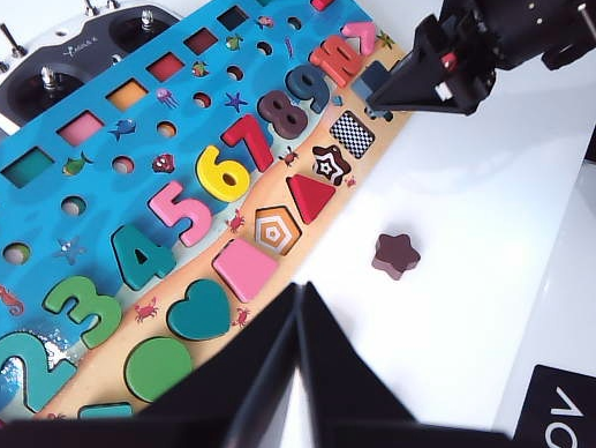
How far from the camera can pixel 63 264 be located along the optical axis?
0.29m

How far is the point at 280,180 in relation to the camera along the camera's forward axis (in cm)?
37.0

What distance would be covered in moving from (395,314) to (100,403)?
7.36 inches

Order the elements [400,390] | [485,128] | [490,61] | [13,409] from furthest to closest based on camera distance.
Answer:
[485,128]
[400,390]
[490,61]
[13,409]

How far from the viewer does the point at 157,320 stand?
0.30 m

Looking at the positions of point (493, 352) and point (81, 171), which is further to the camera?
point (493, 352)

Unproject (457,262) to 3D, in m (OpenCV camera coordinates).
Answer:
(0.119, 0.029, 0.385)

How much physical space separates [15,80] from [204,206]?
0.15 m

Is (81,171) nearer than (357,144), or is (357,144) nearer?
(81,171)

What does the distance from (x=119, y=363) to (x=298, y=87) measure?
0.23 m

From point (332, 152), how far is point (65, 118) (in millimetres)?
182

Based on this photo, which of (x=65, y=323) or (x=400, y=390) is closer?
(x=65, y=323)

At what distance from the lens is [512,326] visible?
36.8 centimetres

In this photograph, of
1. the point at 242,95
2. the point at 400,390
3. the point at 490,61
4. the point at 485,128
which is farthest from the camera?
the point at 485,128

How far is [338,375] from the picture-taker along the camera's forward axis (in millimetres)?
79

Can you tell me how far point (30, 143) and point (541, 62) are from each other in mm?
470

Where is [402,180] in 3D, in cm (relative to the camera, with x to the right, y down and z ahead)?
(8.3, -3.4, 41.0)

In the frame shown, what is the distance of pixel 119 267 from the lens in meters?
0.30

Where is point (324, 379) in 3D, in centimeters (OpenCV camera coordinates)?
(0.4, 2.3, 7.8)

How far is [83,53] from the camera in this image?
0.37 m

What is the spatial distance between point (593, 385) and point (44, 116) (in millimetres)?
416

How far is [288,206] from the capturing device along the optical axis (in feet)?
1.20

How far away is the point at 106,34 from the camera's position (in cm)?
38.3
